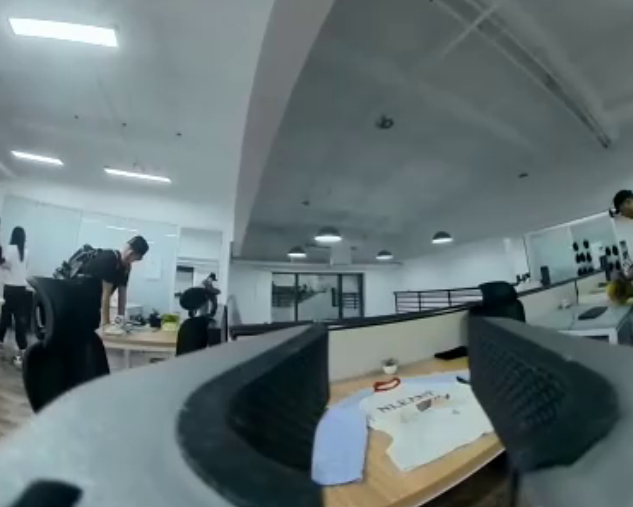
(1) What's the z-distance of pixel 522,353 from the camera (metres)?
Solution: 0.06
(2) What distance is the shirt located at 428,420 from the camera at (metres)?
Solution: 0.70
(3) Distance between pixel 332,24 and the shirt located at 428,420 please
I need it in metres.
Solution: 2.87
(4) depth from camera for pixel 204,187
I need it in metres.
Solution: 5.30
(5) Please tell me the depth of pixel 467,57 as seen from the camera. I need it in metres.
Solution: 1.89
